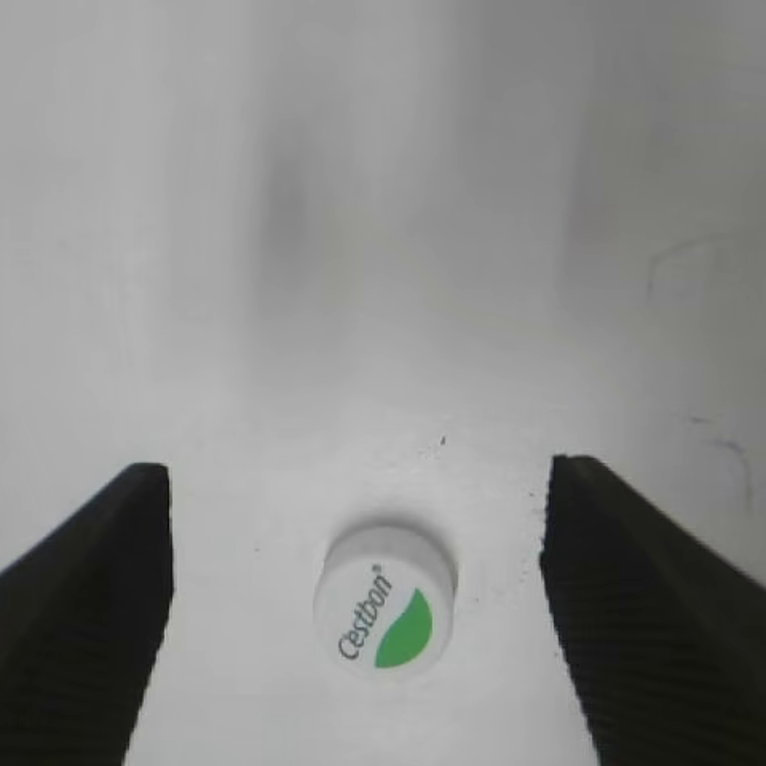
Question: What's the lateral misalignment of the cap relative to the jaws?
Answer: 6 mm right, roughly.

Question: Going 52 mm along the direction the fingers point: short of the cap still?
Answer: nope

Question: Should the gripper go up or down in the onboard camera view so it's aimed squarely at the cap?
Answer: The answer is down.

